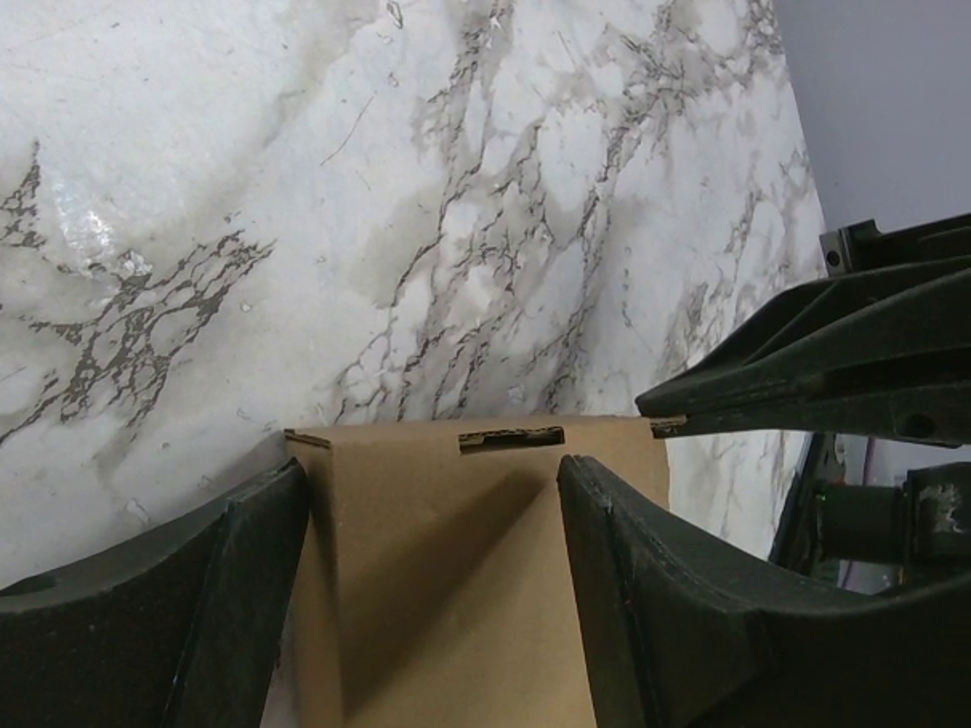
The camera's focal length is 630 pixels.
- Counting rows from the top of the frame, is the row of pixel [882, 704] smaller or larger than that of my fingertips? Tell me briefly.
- The row number is larger for pixel [882, 704].
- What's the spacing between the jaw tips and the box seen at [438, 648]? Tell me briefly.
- Around 3.9 centimetres to the box.
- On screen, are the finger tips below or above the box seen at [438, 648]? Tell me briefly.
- In the photo, the finger tips are above the box seen at [438, 648].
